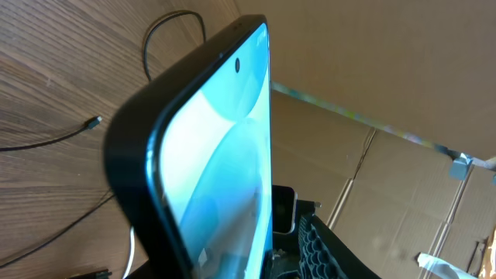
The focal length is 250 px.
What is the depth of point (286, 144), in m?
1.00
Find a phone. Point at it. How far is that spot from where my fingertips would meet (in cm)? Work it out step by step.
Where the fingertips would meet: pixel (246, 229), depth ≈ 9.5 cm
Phone: pixel (284, 196), depth ≈ 23.1 cm
Ahead = object depth - fingertip depth = 23.1 - 9.5 = 13.6 cm
Right of the fingertips ≈ 3.4 cm
Down from the fingertips ≈ 1.8 cm
Total distance = √(ahead² + right² + down²) = √(13.6² + 3.4² + 1.8²) = 14.1 cm
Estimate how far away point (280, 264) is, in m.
0.16
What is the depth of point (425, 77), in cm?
56.4
